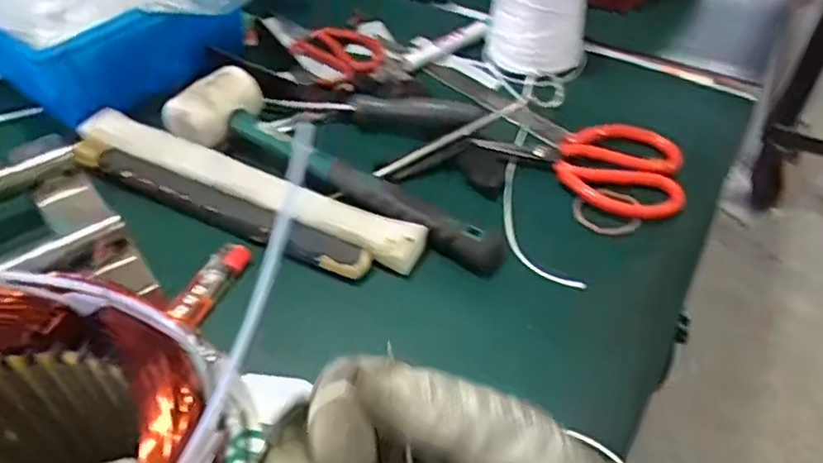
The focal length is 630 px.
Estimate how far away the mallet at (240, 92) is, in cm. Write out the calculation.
Edges: (175, 94), (506, 247)
Actual size ≈ 27.4 cm
Size in the image = √((506 - 175)² + (247 - 94)²) = 365 px
Depth = focal length × actual size / size in the image = 630 × 27.4 / 365 = 47.3 cm
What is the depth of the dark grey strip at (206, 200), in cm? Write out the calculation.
Edges: (77, 151), (369, 271)
Actual size ≈ 23.3 cm
Size in the image = √((369 - 77)² + (271 - 151)²) = 316 px
Depth = focal length × actual size / size in the image = 630 × 23.3 / 316 = 46.5 cm
